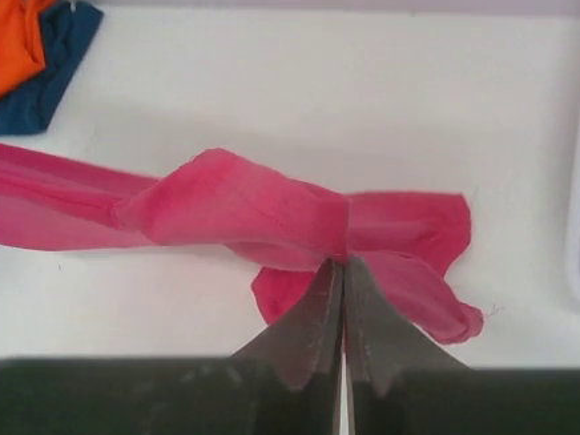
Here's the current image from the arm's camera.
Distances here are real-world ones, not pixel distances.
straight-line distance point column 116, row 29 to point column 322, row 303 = 87cm
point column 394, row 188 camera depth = 60cm
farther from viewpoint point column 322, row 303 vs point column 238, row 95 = point column 238, row 95
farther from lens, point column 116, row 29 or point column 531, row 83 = point column 116, row 29
